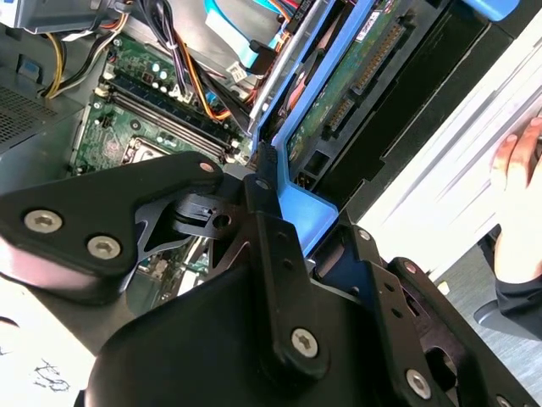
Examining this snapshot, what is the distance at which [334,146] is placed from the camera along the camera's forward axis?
0.449 ft

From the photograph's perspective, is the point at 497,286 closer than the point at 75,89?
No

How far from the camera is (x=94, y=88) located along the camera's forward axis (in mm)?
366

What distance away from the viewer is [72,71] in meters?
0.352

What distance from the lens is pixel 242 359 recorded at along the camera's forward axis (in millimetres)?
61

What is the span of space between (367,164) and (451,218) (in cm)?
37.4

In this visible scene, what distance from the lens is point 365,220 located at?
1.492 feet

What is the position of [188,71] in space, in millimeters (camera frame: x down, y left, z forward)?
(-115, 72, 295)

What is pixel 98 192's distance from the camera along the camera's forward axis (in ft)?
0.254

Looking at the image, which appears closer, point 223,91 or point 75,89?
point 223,91

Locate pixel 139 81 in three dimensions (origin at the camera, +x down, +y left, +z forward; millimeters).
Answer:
(-125, 137, 349)

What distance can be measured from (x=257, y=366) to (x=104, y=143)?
0.392 metres

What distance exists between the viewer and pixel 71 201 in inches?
2.81

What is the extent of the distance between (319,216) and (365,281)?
0.124 ft

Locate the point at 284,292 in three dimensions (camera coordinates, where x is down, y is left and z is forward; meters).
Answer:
(0.019, -0.003, 0.071)

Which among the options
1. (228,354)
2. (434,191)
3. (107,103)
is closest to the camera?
(228,354)

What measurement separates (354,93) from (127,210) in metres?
0.095

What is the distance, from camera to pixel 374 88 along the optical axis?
12.8cm

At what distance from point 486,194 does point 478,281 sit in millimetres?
1459

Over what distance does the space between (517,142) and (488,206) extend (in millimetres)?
95

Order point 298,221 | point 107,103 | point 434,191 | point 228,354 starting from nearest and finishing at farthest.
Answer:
point 228,354, point 298,221, point 107,103, point 434,191

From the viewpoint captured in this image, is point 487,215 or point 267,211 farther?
point 487,215

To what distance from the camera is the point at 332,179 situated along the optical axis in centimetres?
14.2
